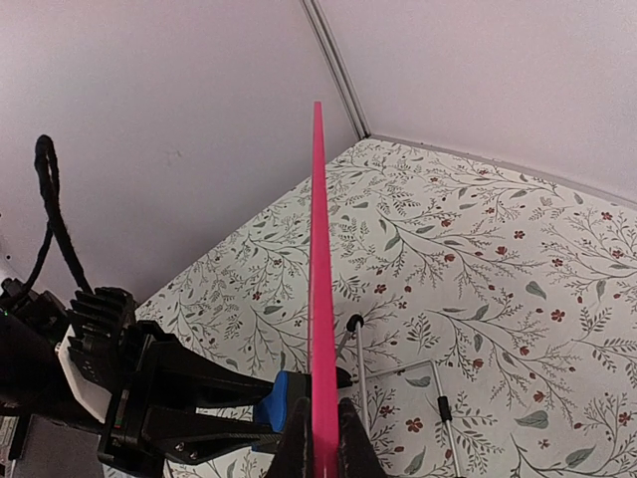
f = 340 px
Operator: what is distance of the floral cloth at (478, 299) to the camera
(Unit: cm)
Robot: 37.7 centimeters
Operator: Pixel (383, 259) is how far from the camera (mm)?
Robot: 495 millimeters
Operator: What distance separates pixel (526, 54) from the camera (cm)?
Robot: 39.3 centimeters
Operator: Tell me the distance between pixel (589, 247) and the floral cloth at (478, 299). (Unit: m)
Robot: 0.175 meters
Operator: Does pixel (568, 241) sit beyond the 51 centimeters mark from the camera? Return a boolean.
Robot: false
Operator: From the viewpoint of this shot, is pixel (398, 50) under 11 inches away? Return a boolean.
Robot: false
